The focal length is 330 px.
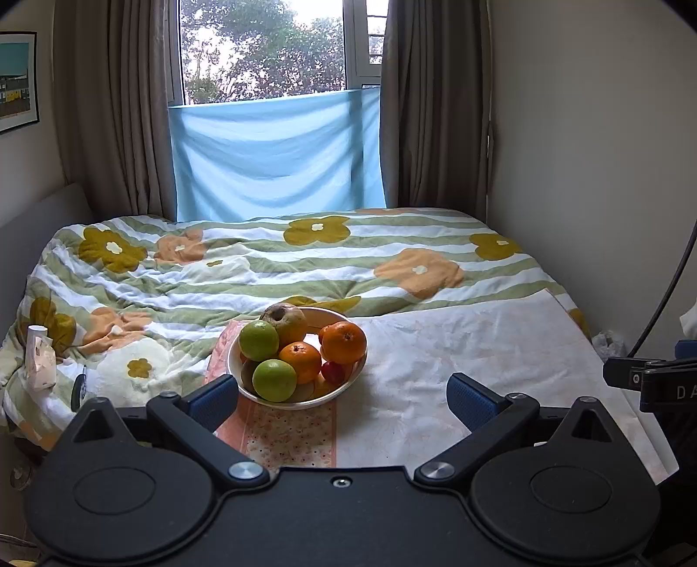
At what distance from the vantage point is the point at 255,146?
1503mm

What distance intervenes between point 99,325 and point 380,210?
1.267 metres

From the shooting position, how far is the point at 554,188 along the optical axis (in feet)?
3.362

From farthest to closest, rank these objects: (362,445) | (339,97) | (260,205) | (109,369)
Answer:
(260,205), (339,97), (109,369), (362,445)

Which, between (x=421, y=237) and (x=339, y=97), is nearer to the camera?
(x=421, y=237)

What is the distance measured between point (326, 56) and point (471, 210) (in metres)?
1.133

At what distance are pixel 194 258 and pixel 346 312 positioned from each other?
0.703m

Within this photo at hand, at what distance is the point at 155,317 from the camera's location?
0.910m

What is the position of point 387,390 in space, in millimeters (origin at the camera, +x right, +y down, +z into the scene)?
(62, 118, 430)

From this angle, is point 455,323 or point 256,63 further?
point 256,63

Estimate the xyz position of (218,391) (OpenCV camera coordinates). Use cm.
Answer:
(-5.0, 3.6, 12.2)

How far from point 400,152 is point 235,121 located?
864 millimetres

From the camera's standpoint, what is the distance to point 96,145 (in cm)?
113.6

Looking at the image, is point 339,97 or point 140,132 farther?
point 339,97

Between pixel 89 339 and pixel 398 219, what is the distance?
126.5cm

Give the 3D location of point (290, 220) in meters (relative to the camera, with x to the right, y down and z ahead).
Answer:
(-0.222, -0.358, 1.376)

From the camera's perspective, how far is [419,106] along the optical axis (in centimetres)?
133.3

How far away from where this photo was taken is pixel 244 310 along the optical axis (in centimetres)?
91.9

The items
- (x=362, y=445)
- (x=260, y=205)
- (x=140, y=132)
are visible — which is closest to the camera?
(x=362, y=445)

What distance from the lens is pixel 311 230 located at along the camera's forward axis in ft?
4.189

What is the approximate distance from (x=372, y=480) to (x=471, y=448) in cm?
2.7

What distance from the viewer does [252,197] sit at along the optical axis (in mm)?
1639

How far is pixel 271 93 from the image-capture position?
4.530 ft
